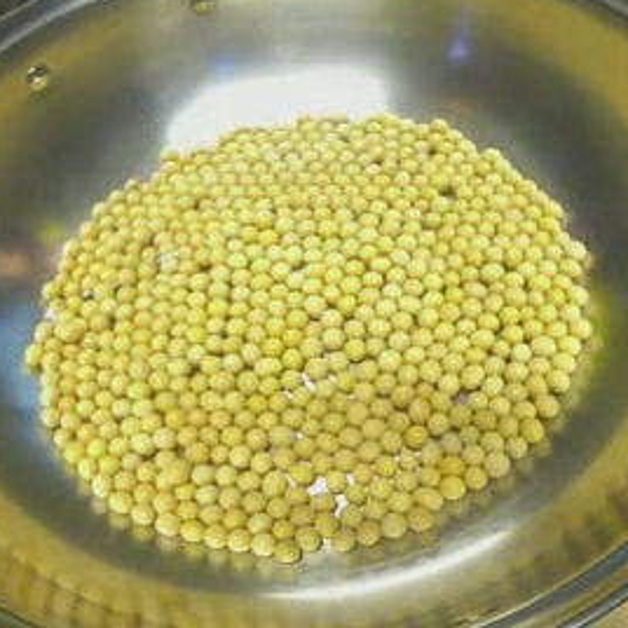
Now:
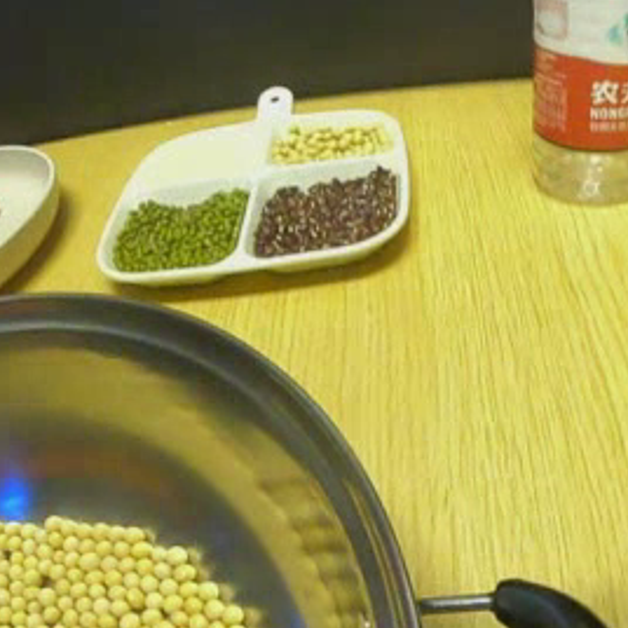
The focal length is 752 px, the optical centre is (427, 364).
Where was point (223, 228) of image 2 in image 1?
out of view
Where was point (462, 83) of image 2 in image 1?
out of view
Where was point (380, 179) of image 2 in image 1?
out of view
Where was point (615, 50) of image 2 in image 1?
out of view
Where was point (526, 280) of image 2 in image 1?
out of view
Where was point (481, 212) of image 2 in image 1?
out of view
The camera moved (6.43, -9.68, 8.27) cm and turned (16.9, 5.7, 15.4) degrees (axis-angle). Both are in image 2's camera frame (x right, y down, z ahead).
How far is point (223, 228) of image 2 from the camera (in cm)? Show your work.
Match in image 1: out of view, so can't triangulate
Depth by eye ≈ 34.9 cm
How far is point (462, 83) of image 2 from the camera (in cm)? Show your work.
Match in image 1: out of view, so can't triangulate
Depth by eye ≈ 47.8 cm
